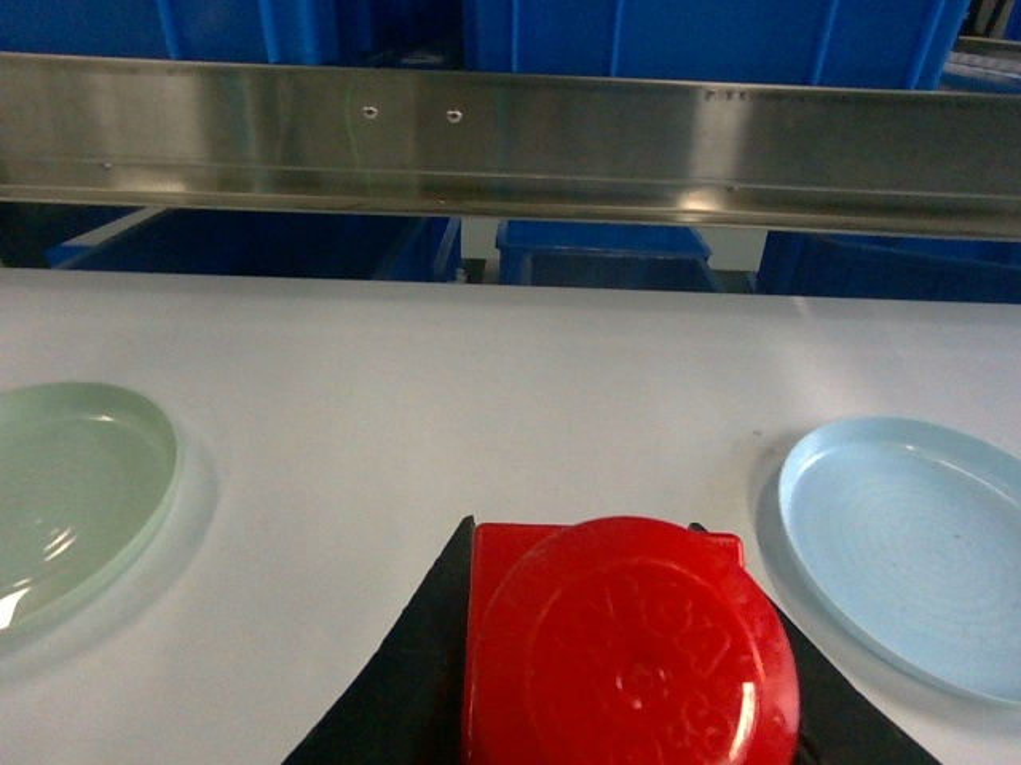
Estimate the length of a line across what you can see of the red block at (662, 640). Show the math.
Physical span ≈ 3.2 cm
Edge pixels: (466, 640), (788, 640)
Apparent span = 788 - 466 = 322 px
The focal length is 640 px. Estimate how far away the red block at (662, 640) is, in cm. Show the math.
Depth = focal length * physical span / apparent span = 640 * 3.2 / 322 = 6.4 cm
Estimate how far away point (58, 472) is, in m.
0.370
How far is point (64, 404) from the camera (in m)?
0.412
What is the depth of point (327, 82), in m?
0.391
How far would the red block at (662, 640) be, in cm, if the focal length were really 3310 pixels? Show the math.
Depth = focal length * physical span / apparent span = 3310 * 3.2 / 322 = 32.9 cm
